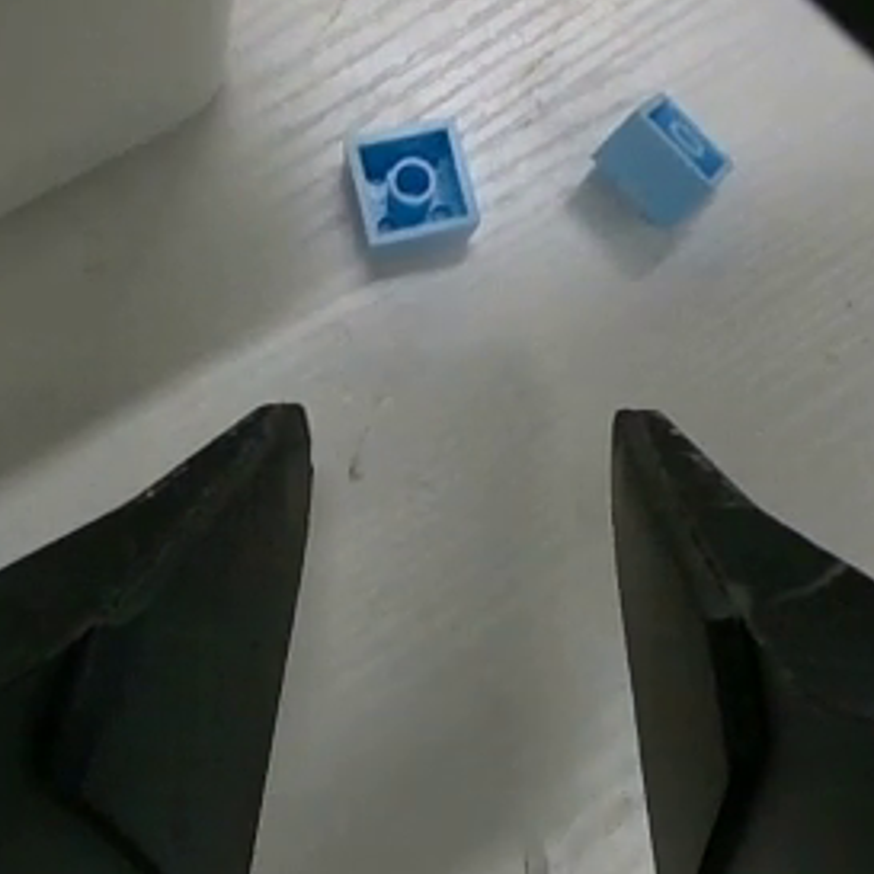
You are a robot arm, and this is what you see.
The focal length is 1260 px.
> If I flick the tilted neighbour sideways toward whichever left-or-right border of the image is farthest, does it go left or right?
left
> Suppose a fan blew on the tilted neighbour from the side that faces away from the centre of the picture. Which way would it get pushed, right or left?
left
